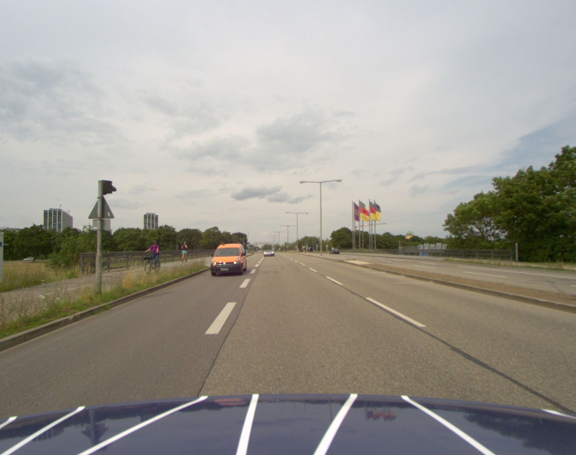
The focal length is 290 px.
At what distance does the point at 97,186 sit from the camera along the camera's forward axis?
7.84 metres

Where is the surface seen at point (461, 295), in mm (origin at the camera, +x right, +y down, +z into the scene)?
(5256, 2138, 9556)

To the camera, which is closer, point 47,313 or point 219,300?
point 47,313

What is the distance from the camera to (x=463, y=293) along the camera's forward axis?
9854mm

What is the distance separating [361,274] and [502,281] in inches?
234

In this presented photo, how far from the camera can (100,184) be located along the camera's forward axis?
8060 mm

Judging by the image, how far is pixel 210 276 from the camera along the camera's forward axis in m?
16.3

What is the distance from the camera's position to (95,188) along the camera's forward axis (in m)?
7.89

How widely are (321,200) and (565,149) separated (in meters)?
22.8

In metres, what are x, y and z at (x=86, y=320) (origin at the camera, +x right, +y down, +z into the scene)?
(-4.81, 2.21, 6.23)

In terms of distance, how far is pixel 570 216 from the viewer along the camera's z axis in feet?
96.1

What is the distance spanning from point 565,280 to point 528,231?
1590cm

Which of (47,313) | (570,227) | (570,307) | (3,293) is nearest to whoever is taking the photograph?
(47,313)

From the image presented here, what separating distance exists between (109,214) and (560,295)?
13.9 m

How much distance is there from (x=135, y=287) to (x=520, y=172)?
3390cm

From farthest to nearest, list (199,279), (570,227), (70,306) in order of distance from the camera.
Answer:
(570,227), (199,279), (70,306)

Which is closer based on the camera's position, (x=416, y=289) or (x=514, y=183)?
(x=416, y=289)

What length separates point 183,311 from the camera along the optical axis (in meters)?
7.32

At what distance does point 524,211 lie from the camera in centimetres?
2839

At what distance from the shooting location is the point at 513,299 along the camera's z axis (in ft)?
26.4

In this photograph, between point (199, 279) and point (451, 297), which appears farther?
point (199, 279)

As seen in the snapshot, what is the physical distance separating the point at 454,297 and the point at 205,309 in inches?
291

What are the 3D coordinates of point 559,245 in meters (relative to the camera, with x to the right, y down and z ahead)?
(21.99, 1.65, 26.63)
